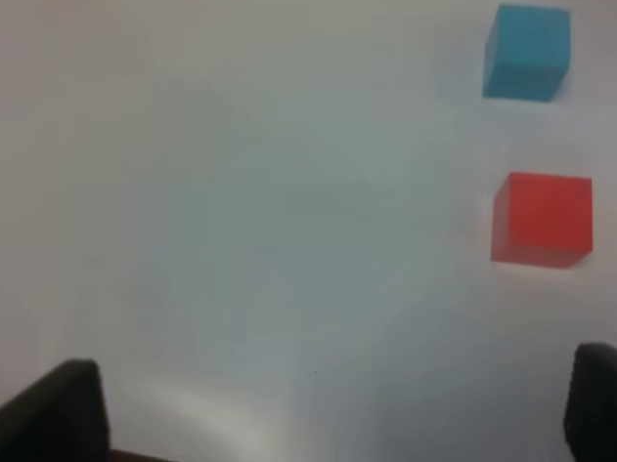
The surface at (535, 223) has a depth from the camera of 0.30 metres.
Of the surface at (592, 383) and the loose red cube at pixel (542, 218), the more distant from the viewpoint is the loose red cube at pixel (542, 218).
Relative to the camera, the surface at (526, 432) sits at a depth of 0.30 metres.
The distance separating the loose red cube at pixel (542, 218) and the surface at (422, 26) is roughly 0.16 metres.
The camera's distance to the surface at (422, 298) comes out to 0.33 metres.
